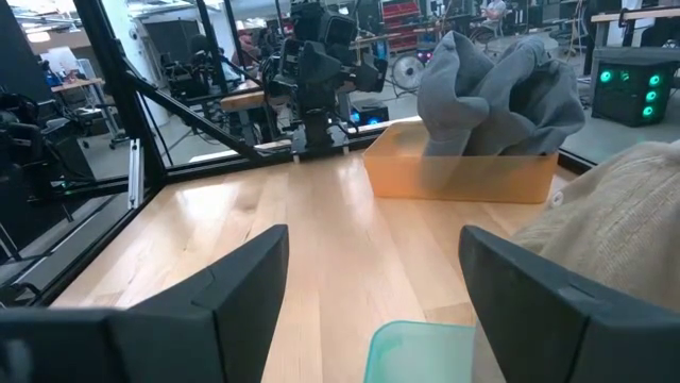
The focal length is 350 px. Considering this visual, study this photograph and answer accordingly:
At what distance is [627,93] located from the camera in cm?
284.8

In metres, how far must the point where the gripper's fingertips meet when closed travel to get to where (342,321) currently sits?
0.225

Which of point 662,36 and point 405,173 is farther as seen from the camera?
point 662,36

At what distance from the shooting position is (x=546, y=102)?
42.0cm

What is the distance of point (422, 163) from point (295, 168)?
321 mm

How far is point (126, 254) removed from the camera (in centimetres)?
50.3

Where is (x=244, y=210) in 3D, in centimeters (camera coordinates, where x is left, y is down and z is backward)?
(15.9, 3.3, -58.0)

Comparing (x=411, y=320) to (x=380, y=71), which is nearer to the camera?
(x=411, y=320)

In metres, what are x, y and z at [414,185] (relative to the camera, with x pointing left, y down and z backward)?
(-0.108, -0.007, -0.503)

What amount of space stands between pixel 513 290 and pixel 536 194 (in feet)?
1.363

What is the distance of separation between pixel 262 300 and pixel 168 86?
8.123 feet

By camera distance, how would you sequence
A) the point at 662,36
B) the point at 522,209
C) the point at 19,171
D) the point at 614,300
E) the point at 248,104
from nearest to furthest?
the point at 614,300, the point at 522,209, the point at 19,171, the point at 248,104, the point at 662,36

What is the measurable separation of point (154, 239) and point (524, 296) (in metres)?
0.563

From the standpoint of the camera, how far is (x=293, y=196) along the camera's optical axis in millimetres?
598

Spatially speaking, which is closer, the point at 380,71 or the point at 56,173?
the point at 380,71

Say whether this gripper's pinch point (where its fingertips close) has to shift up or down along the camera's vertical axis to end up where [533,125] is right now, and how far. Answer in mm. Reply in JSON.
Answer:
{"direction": "up", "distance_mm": 97}

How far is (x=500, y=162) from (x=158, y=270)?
1.504 ft

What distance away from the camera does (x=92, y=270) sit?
0.479 m

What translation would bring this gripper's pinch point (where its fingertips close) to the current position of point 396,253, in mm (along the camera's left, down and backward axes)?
(-54, 53, -286)

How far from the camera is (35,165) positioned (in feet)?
2.432

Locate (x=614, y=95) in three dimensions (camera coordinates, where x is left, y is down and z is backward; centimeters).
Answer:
(-237.3, -82.2, -297.0)

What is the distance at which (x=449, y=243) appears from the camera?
39.8cm

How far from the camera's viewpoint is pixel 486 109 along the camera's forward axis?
423 mm

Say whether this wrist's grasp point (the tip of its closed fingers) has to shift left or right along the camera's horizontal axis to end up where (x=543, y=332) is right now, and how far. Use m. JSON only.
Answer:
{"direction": "right", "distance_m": 0.030}

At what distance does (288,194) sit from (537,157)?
385mm

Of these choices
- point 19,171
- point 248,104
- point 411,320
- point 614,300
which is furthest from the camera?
point 248,104

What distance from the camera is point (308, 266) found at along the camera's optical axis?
40.1 cm
